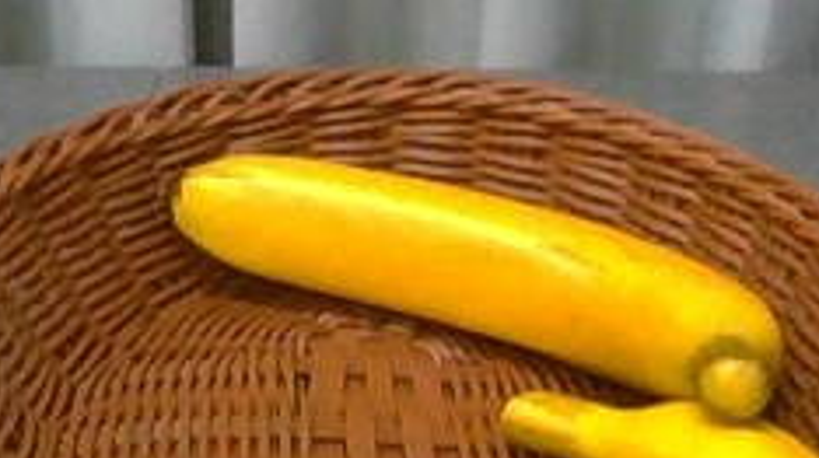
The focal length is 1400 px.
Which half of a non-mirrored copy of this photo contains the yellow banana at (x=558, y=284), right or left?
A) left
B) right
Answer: B)
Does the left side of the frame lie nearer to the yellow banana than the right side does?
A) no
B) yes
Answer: A)
